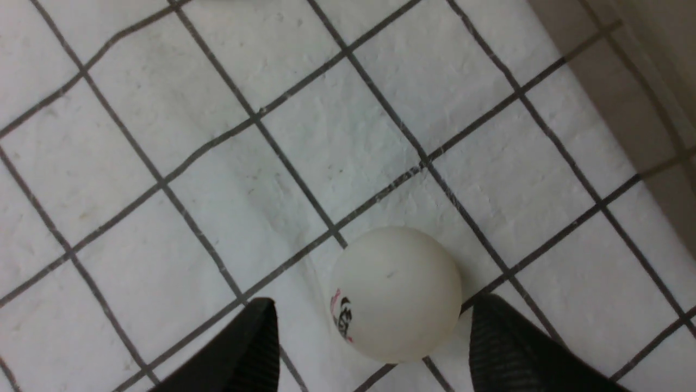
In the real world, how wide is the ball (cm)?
3.8cm

